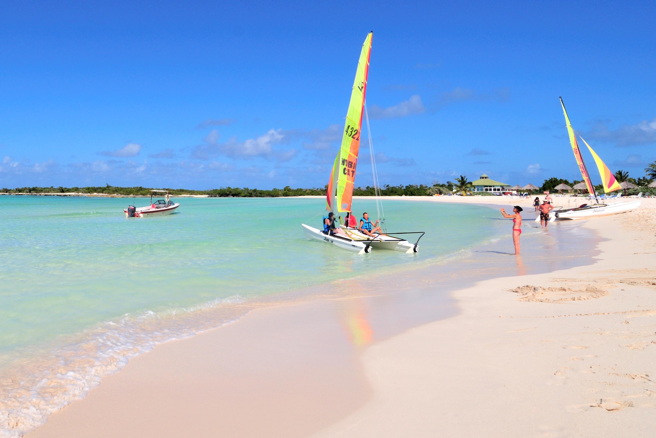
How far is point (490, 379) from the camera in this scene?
160 inches

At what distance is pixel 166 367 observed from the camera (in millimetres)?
4965

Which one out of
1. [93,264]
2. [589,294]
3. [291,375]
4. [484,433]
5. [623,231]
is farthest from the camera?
[623,231]

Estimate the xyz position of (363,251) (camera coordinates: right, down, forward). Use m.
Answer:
(1.23, 1.12, 15.07)

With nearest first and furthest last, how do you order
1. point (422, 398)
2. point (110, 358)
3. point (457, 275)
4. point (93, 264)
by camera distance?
point (422, 398) → point (110, 358) → point (457, 275) → point (93, 264)

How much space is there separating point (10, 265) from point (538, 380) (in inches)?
596

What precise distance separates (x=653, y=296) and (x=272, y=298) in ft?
21.0

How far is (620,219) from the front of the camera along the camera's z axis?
935 inches

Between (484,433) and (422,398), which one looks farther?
(422,398)

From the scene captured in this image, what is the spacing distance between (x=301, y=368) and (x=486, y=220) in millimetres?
28242

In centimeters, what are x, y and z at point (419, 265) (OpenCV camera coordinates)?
(264, 133, 1265)

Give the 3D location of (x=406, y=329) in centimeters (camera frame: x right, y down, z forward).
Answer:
(107, 152, 603)

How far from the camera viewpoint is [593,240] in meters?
16.1

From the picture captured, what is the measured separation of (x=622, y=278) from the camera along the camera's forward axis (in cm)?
841

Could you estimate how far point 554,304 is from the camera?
6.70 metres

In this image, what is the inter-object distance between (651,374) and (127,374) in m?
5.10

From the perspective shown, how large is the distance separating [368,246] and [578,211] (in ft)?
56.7

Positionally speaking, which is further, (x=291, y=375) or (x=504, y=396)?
(x=291, y=375)

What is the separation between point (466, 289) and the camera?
8686mm

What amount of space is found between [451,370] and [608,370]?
1.37m

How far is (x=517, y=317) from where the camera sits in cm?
615

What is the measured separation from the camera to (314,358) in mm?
5063
